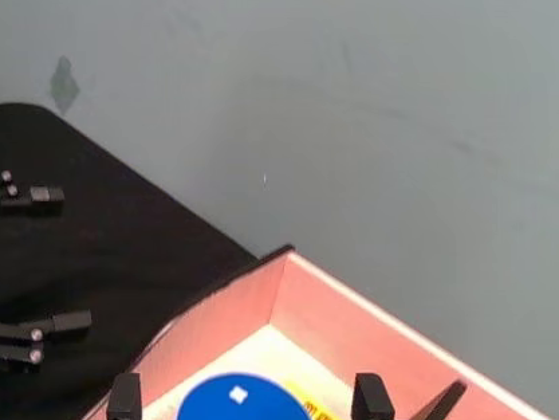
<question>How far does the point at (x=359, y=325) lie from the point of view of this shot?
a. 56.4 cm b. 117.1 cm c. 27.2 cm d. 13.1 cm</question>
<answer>c.</answer>
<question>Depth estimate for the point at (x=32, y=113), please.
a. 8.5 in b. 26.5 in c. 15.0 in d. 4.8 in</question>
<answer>b.</answer>
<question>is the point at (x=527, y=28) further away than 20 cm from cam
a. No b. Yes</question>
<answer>b.</answer>
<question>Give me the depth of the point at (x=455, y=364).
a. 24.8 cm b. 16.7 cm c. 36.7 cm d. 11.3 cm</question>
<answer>a.</answer>
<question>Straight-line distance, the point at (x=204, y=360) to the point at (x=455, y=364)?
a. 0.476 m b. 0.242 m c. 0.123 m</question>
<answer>c.</answer>
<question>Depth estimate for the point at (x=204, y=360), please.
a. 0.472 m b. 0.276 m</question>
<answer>b.</answer>
